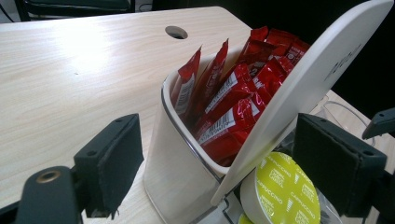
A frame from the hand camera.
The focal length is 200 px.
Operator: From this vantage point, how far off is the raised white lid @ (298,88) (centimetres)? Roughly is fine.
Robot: Around 6 cm.
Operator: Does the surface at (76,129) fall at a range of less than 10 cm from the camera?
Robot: No.
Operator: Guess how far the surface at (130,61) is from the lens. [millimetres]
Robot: Around 329 mm.
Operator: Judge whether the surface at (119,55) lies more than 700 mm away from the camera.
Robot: No.
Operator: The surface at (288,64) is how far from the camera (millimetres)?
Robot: Around 165 mm.
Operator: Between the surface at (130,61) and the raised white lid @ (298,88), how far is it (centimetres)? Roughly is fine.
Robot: Around 31 cm.
